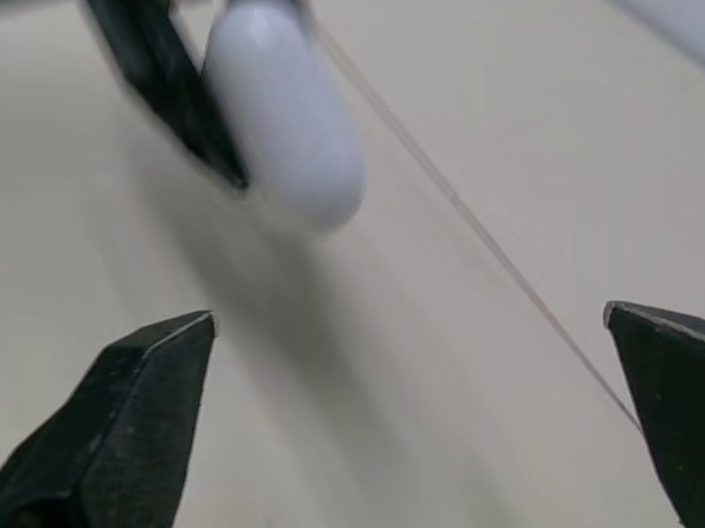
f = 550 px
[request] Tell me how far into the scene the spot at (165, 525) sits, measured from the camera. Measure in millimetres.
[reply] 76 mm
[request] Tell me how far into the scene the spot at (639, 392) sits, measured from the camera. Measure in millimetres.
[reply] 90 mm
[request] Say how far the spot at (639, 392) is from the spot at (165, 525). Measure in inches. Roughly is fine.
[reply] 3 in
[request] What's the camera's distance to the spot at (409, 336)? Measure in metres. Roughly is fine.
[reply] 0.23 m
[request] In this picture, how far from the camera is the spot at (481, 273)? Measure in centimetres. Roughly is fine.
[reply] 27 cm
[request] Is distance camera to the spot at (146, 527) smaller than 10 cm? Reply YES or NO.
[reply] YES
